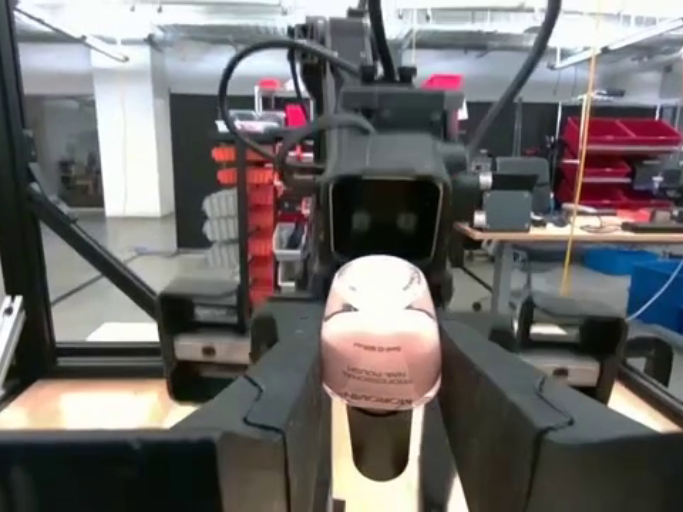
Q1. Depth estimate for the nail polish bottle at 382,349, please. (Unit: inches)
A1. Looks like 3.5in.

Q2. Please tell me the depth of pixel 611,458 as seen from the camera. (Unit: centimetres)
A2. Estimated at 4.6cm.

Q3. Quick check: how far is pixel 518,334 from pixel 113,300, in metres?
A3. 3.377m

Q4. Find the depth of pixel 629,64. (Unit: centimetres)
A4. Depth: 492.3cm.

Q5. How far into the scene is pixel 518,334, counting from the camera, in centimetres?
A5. Close to 18.6cm.

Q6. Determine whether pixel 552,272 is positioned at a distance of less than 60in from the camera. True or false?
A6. false

